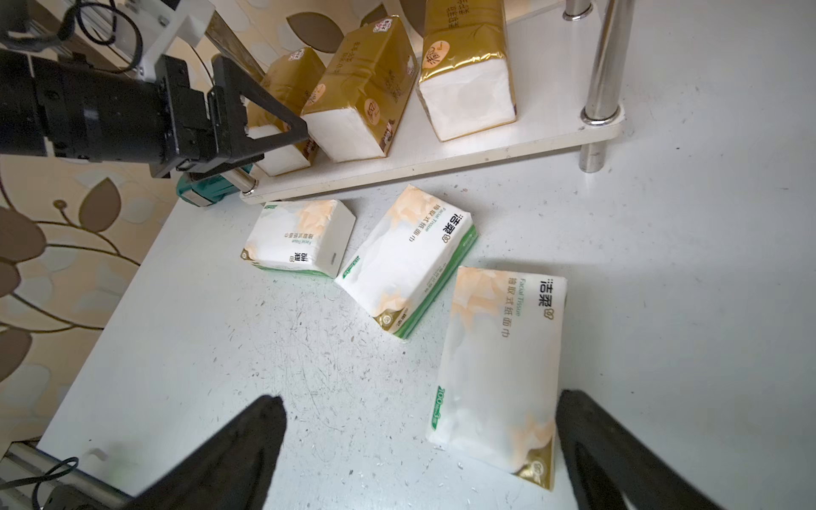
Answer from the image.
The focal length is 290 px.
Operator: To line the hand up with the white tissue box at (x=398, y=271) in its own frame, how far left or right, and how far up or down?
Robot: To center the white tissue box at (x=398, y=271) on the tool axis, the gripper moves 18 mm to the left and 58 mm down.
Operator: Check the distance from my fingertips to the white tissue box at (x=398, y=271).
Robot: The white tissue box at (x=398, y=271) is located 194 mm from the end effector's fingertips.
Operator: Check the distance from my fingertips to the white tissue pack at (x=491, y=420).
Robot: The white tissue pack at (x=491, y=420) is located 134 mm from the end effector's fingertips.
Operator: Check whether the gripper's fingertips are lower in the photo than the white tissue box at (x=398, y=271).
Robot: Yes.
